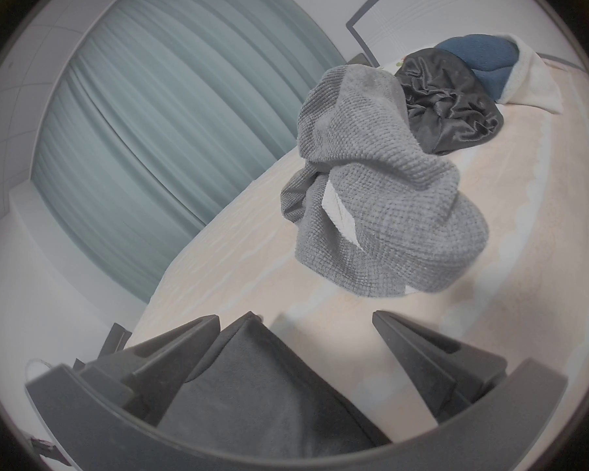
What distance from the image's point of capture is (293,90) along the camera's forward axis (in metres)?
0.969

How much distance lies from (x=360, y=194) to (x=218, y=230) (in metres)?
0.579

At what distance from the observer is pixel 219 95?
874mm

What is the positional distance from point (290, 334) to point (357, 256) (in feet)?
0.252

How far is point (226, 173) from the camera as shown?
1151 mm

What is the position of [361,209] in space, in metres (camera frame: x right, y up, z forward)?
(0.036, 0.014, 0.085)

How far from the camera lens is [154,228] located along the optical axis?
1247 mm

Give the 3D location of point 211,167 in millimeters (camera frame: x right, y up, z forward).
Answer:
(-611, 497, 1110)

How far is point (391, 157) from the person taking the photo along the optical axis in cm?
7.3

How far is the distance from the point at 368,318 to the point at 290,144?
4.106 ft

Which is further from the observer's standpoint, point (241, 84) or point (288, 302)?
point (241, 84)

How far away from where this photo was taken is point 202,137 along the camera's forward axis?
0.996m

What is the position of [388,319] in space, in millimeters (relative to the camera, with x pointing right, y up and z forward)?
(49, -44, 76)

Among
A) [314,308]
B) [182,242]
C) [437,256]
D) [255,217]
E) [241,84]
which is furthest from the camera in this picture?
[182,242]

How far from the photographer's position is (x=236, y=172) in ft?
3.809

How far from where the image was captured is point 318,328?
10.8 cm

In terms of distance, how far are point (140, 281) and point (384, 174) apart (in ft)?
7.935

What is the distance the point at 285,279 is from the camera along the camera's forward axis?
16.6cm

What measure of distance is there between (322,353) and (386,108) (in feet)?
0.540

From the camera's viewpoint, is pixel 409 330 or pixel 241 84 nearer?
pixel 409 330

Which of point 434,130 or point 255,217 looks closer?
point 434,130

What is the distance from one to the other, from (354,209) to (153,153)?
153.0cm

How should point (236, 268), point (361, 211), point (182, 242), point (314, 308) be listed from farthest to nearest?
point (182, 242)
point (236, 268)
point (314, 308)
point (361, 211)
